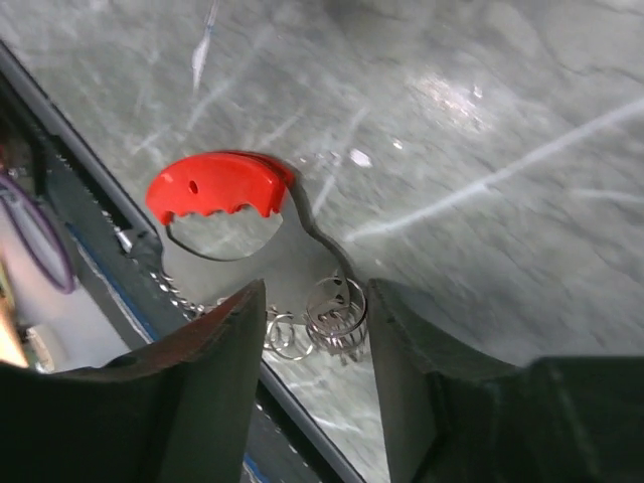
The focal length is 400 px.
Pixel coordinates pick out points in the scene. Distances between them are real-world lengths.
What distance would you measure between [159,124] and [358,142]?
0.122 metres

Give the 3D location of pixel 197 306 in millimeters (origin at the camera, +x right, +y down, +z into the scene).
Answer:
(-82, 41, 244)

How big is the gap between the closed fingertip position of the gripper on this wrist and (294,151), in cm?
5.3

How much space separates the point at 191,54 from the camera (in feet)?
0.553

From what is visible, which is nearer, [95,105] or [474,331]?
[474,331]

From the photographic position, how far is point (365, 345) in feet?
0.541

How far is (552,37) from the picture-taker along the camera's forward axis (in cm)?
9.1

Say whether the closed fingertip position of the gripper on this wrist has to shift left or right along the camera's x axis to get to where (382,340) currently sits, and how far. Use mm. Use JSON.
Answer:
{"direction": "right", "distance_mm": 20}

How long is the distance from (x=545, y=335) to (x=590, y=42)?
78mm

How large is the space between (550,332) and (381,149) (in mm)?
75

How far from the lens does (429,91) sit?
0.113m

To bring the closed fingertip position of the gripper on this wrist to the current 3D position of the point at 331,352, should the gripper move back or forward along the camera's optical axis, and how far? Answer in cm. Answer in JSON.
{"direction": "forward", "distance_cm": 3.1}

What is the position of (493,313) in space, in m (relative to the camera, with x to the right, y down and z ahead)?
(0.052, 0.023, 0.124)

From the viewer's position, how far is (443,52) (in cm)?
10.7

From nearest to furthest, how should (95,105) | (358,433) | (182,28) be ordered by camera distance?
(182,28), (358,433), (95,105)

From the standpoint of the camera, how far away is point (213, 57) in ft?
0.528

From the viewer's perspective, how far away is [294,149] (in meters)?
0.152

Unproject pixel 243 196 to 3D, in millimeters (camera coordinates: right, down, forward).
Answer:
(-36, -18, 166)

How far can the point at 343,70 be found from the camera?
0.418 feet

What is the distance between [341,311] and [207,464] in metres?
0.089

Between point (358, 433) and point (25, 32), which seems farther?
point (25, 32)

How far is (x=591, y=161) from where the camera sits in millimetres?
95

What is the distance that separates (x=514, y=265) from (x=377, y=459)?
0.125m

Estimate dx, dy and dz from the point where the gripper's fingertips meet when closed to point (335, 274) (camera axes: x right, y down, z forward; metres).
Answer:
(0.008, -0.005, 0.010)

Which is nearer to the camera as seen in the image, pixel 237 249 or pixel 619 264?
pixel 619 264

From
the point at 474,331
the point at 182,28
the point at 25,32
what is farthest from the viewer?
the point at 25,32

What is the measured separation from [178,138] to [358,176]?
10.7 cm
